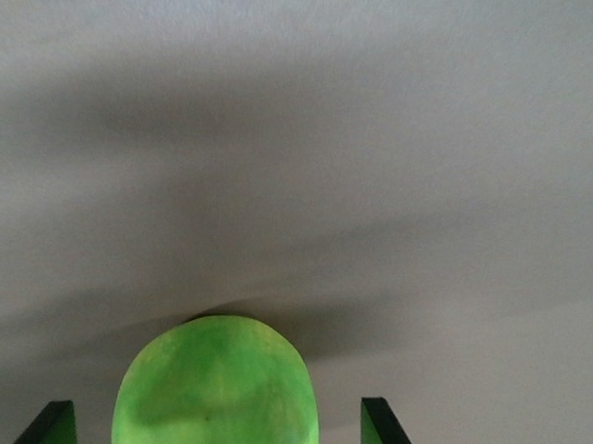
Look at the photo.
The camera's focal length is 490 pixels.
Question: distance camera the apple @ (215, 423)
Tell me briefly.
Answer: Around 6.2 inches.

